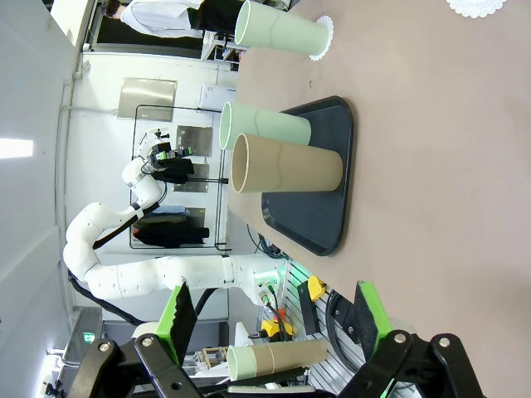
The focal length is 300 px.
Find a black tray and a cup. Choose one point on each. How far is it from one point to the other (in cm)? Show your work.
Black tray: at (310, 217), depth: about 54.6 cm
Cup: at (241, 119), depth: about 48.4 cm
Difference across the image: about 20.5 cm
Depth difference = 54.6 - 48.4 = 6.2 cm
Total distance = sqrt(difference across the image^2 + depth difference^2) = sqrt(20.5^2 + 6.2^2) = 21.4 cm
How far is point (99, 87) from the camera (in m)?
3.599
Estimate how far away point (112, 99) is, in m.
3.694
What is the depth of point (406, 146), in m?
0.331
